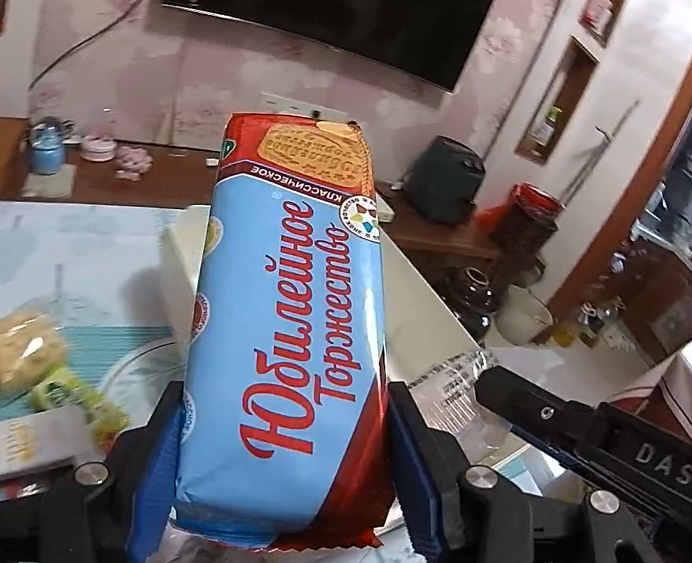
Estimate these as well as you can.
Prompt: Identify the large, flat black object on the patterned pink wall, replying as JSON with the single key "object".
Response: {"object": "television"}

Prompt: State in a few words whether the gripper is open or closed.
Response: Open, with a packet between the jaws

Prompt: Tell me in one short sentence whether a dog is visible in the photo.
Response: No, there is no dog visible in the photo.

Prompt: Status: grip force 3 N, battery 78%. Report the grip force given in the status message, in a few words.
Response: 3 N

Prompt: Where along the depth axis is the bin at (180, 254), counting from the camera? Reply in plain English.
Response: The range from the camera to the bin at (180, 254) is 32.3 centimeters.

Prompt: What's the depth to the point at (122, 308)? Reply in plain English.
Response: The range from the camera to the point at (122, 308) is 36.6 centimeters.

